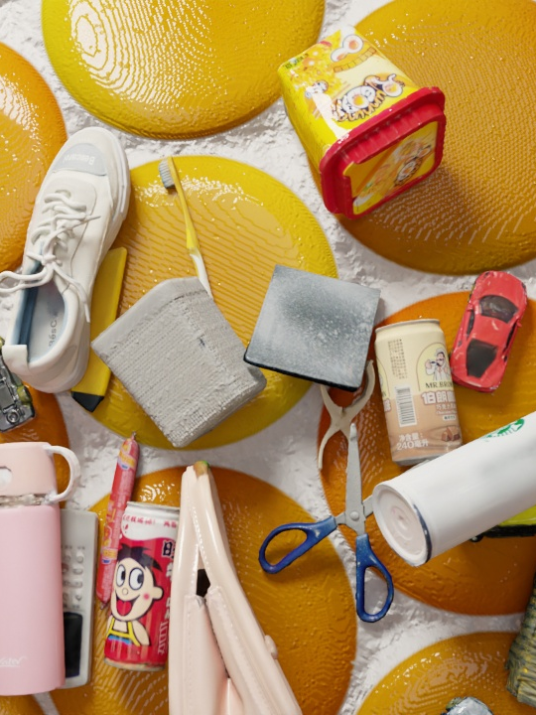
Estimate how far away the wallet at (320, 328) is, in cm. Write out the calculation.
Edges: (259, 313), (370, 342)
Physical span ~ 9.7 cm
Span in the image = sqrt((370 - 259)**2 + (342 - 313)**2) = 115 px
Focal length ~ 910 px
Depth = focal length * physical span / span in the image = 910 * 9.7 / 115 = 76.8 cm
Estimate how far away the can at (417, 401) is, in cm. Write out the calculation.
Edges: (404, 321), (426, 460)
Physical span ~ 11.7 cm
Span in the image = sqrt((426 - 404)**2 + (460 - 321)**2) = 141 px
Depth = focal length * physical span / span in the image = 910 * 11.7 / 141 = 75.5 cm
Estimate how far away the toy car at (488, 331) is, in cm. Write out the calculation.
Edges: (508, 273), (469, 387)
Physical span ~ 10.3 cm
Span in the image = sqrt((508 - 469)**2 + (387 - 273)**2) = 120 px
Depth = focal length * physical span / span in the image = 910 * 10.3 / 120 = 78.1 cm
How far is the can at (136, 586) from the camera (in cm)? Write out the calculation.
Edges: (153, 504), (133, 669)
Physical span ~ 14.0 cm
Span in the image = sqrt((153 - 133)**2 + (669 - 504)**2) = 166 px
Depth = focal length * physical span / span in the image = 910 * 14.0 / 166 = 76.7 cm
